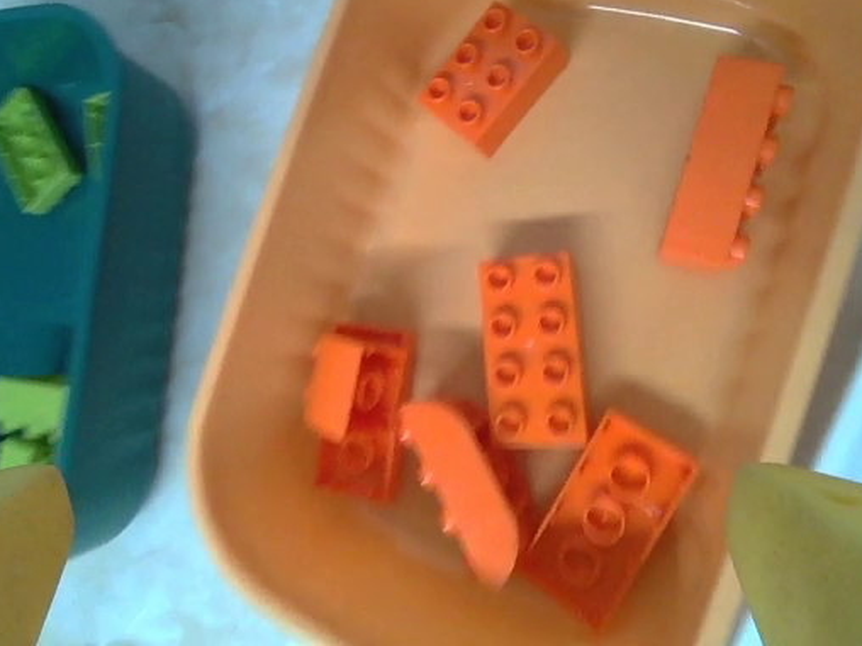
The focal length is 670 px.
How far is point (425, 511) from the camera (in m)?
0.25
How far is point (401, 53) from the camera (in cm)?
25.4
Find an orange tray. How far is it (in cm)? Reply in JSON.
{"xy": [233, 392], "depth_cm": 22.6}
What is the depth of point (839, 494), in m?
0.08
